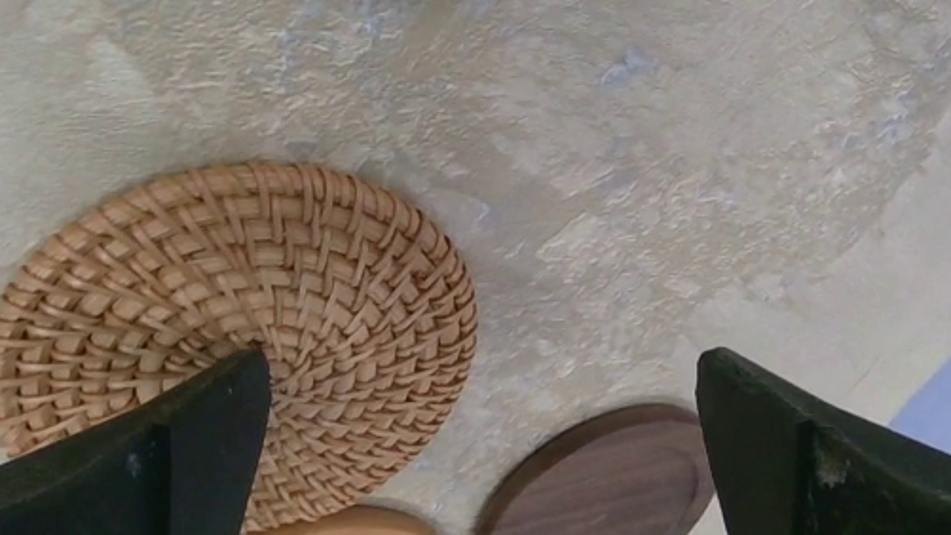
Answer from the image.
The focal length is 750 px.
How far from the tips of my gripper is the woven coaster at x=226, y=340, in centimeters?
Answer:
5.2 centimetres
